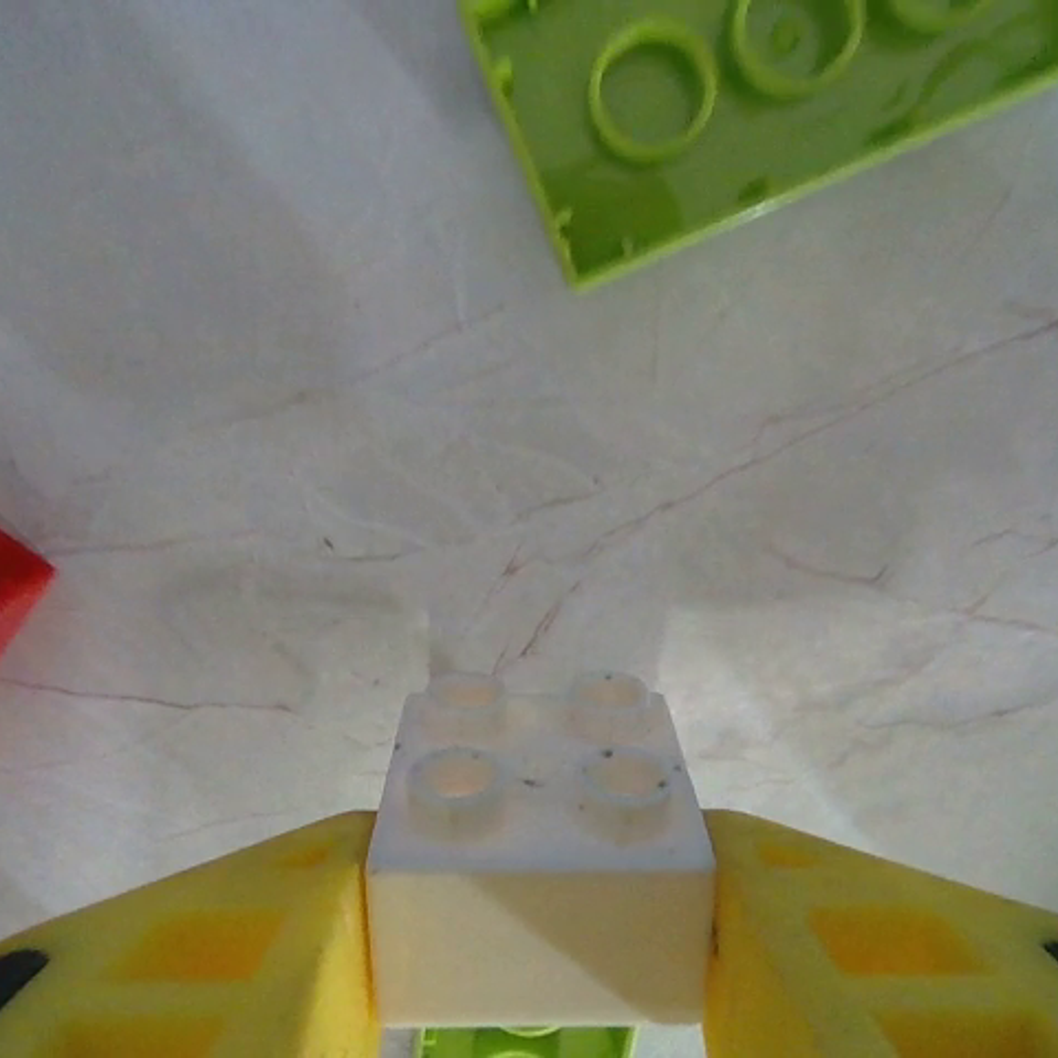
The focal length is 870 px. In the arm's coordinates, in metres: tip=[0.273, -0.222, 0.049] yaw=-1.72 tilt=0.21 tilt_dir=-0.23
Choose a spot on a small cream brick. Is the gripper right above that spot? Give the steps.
Small cream brick: at (543, 880)
Spot straight below the gripper: (539, 859)
Gap right in the picture: about 0.000 m
Gap up in the picture: about 0.007 m, after correcting for the viewing angle (in raw pixels, the point is below the landing spot)
Picture right, in the arm's axes = (cos(yaw), sin(yaw)) = (cos(-1.72), sin(-1.72)) = (-0.149, -0.989)
Picture up, in the arm's axes = (-sin(yaw), cos(yaw)) = (0.989, -0.149)
Move = gap right * picture right + gap up * picture up = 0.000 * (-0.149, -0.989) + 0.007 * (0.989, -0.149) = (0.007, -0.001) m
Target = tip + move = (0.273, -0.222) + (0.007, -0.001) = (0.280, -0.223) m
Length of the move = sqrt(0.007^2 + (-0.001)^2) = 0.007 m
Lined up (within 0.02 m)? 0.007 < 0.02, so yes
